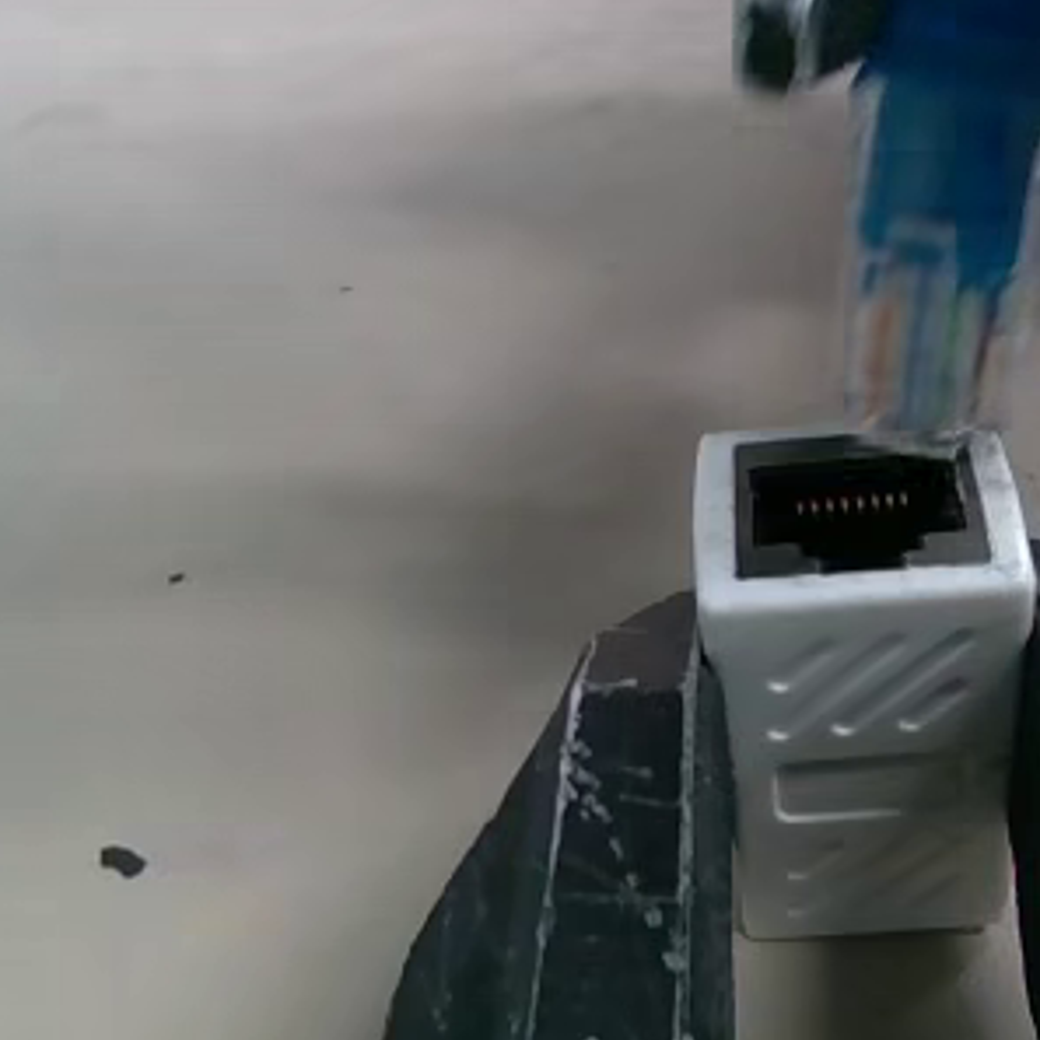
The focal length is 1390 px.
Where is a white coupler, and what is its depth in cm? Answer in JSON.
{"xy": [863, 681], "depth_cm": 8.4}
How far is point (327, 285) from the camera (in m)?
0.165
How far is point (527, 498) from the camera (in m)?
0.134
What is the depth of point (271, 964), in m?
0.098
